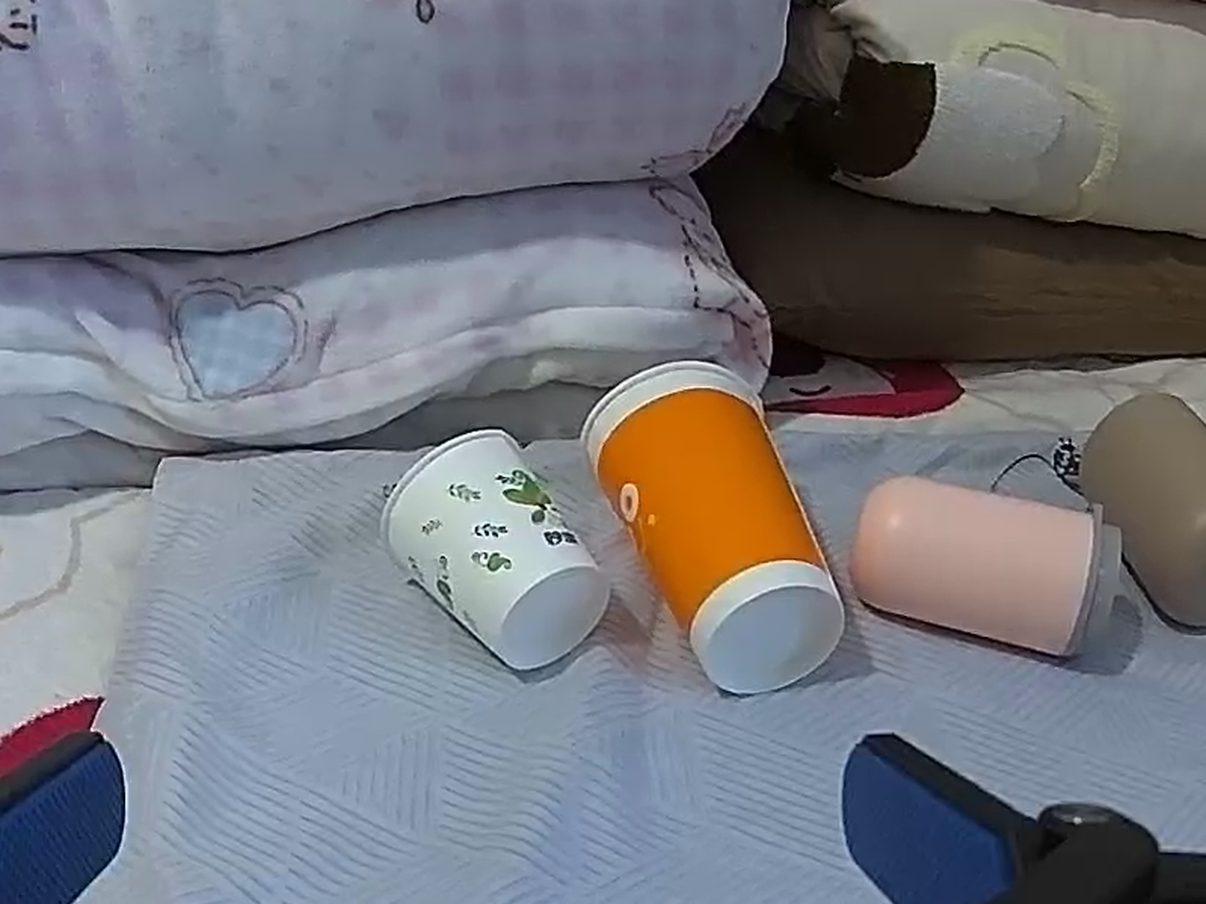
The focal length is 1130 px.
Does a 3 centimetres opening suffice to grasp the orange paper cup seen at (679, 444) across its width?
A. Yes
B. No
B. No
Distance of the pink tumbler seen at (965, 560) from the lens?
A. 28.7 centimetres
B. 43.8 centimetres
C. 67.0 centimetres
B. 43.8 centimetres
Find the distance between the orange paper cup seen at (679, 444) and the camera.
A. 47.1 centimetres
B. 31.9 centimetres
A. 47.1 centimetres
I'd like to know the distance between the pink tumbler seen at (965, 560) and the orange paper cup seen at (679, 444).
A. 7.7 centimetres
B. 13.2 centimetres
B. 13.2 centimetres
